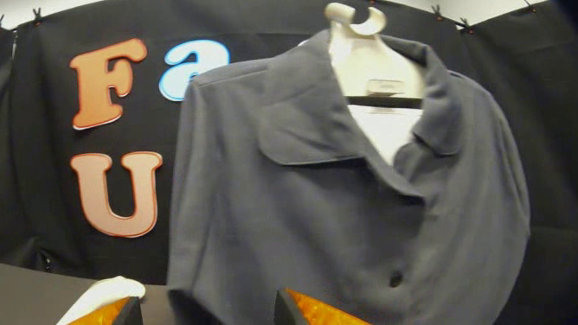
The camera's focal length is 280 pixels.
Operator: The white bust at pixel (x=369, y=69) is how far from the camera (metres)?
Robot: 0.278 m.
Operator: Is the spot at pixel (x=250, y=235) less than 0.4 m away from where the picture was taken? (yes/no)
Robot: Yes.
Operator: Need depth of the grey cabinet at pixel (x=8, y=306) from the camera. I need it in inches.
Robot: 9.0 in.
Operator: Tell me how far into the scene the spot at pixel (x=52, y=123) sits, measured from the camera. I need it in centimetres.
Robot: 66.7 cm.
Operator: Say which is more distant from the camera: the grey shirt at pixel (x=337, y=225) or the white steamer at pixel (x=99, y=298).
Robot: The white steamer.
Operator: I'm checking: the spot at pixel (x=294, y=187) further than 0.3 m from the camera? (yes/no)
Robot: No.
